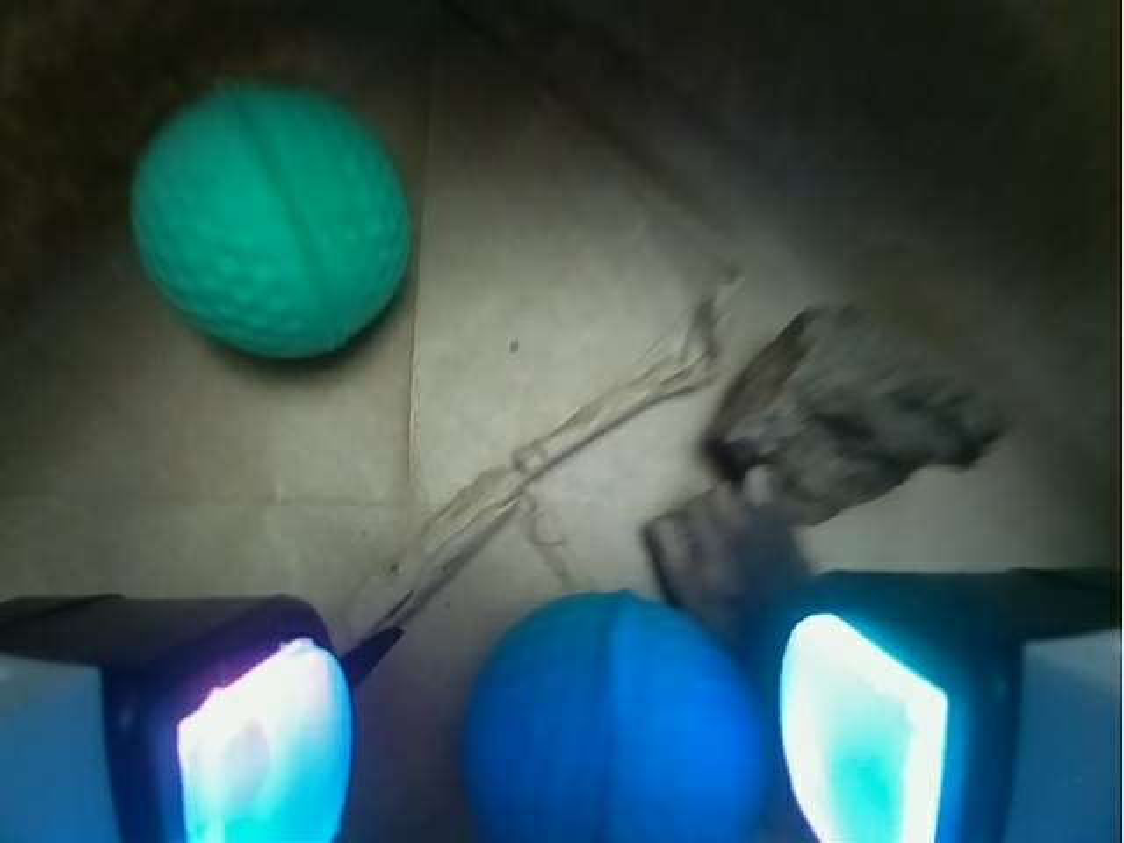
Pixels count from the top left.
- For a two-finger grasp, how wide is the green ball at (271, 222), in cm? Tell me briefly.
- The green ball at (271, 222) is approximately 3.8 cm in width.
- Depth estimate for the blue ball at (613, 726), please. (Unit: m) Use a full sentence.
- The z-distance from the camera to the blue ball at (613, 726) is 0.064 m.
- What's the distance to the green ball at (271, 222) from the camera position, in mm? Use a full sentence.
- From the viewpoint of this photo, the green ball at (271, 222) is 74 mm away.
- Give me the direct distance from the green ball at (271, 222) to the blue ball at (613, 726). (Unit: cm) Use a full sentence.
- In the real scene, the green ball at (271, 222) and the blue ball at (613, 726) are separated by 7.5 cm, point to point.
